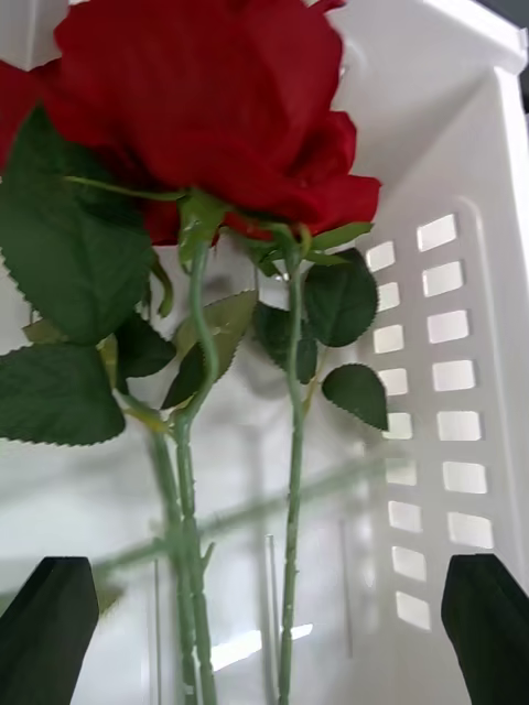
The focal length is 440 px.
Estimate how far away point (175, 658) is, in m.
0.194
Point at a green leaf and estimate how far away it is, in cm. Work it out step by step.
Location: (363, 392)
Edge pixels: (330, 373), (386, 406)
Size in pixels = √((386 - 330)² + (406 - 373)²) = 65 px
Physical size ≈ 3.6 cm
Depth = focal length × physical size / size in pixels = 440 × 3.6 / 65 = 24.4 cm
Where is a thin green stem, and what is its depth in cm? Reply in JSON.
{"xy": [292, 366], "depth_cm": 20.3}
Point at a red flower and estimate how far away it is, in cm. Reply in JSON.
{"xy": [243, 104], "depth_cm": 10.9}
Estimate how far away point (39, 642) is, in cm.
7.5
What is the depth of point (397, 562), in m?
0.244
